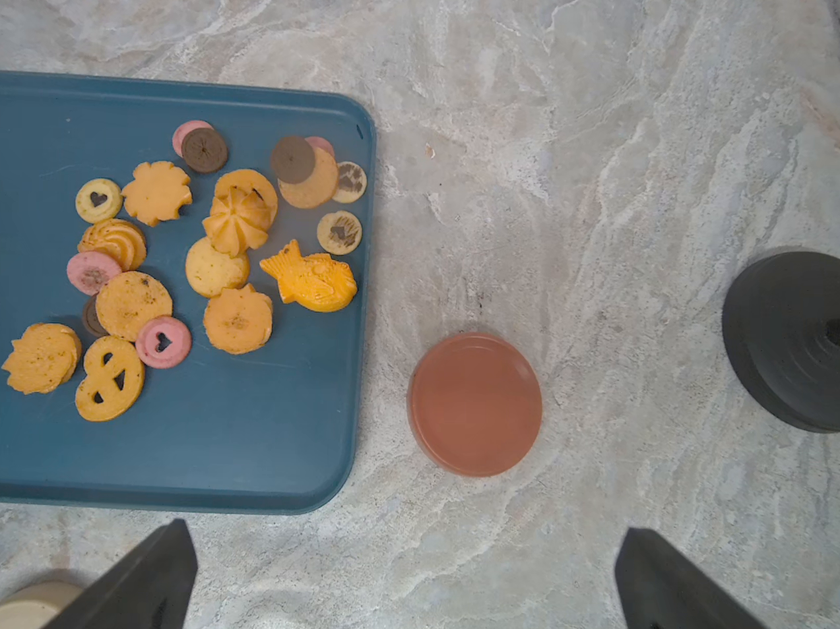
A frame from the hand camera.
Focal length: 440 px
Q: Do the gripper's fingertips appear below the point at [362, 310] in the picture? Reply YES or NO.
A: YES
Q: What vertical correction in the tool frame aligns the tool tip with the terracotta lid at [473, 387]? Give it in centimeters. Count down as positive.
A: 8.5
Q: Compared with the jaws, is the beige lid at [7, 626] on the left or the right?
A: left
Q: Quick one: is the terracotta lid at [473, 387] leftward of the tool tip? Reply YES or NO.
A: NO
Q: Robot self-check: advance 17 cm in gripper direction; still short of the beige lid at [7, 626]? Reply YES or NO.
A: NO
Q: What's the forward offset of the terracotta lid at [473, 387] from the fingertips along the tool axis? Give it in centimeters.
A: 16.2
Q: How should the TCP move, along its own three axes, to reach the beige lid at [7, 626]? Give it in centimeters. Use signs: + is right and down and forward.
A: [-22.5, 18.0, 8.1]
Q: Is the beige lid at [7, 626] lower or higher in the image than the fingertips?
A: lower
